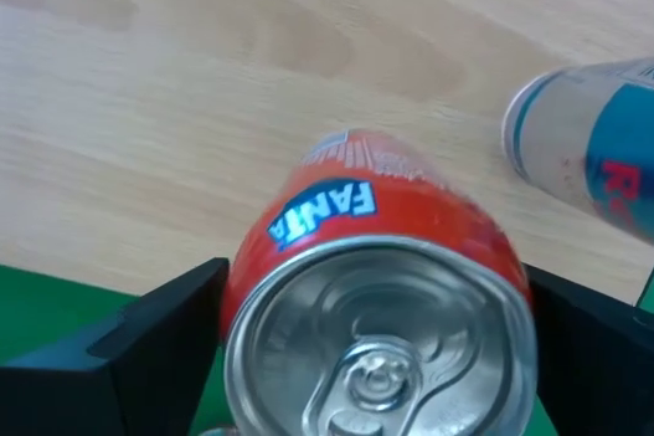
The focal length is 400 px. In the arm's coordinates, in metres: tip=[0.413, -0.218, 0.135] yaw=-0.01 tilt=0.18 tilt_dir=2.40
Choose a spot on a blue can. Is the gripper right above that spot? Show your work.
Blue can: pixel (633, 137)
Where the gripper would land: (371, 280)
Error right in the picture: about 0.062 m
Error up in the picture: about 0.039 m
Picture right, in the arm's axes = (cos(yaw), sin(yaw)) = (cos(-0.01), sin(-0.01)) = (1.000, -0.010)
Picture up, in the arm's axes = (-sin(yaw), cos(yaw)) = (0.010, 1.000)
Move = error right * picture right + error up * picture up = 0.062 * (1.000, -0.010) + 0.039 * (0.010, 1.000) = (0.062, 0.038) m
Target = tip + move = (0.413, -0.218) + (0.062, 0.038) = (0.475, -0.180) m
Distance to move = sqrt(0.062^2 + 0.038^2) = 0.073 m
Lined up (within 0.02 m)? 0.073 >= 0.02, so no
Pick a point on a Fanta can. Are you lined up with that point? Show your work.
Fanta can: pixel (375, 287)
Where the gripper would land: (371, 280)
Error right in the picture: about 0.002 m
Error up in the picture: about 0.014 m
Picture right, in the arm's axes = (cos(yaw), sin(yaw)) = (cos(-0.01), sin(-0.01)) = (1.000, -0.010)
Picture up, in the arm's axes = (-sin(yaw), cos(yaw)) = (0.010, 1.000)
Move = error right * picture right + error up * picture up = 0.002 * (1.000, -0.010) + 0.014 * (0.010, 1.000) = (0.002, 0.014) m
Target = tip + move = (0.413, -0.218) + (0.002, 0.014) = (0.415, -0.204) m
Distance to move = sqrt(0.002^2 + 0.014^2) = 0.014 m
Lined up (within 0.02 m)? 0.014 < 0.02, so yes
